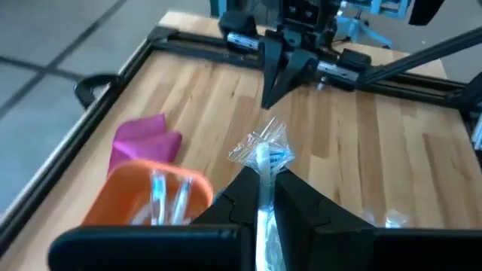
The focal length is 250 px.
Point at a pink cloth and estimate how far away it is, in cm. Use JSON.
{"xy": [143, 141], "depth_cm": 43.8}
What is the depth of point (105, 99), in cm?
49.7
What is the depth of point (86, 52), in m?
2.04
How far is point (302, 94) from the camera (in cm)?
55.2
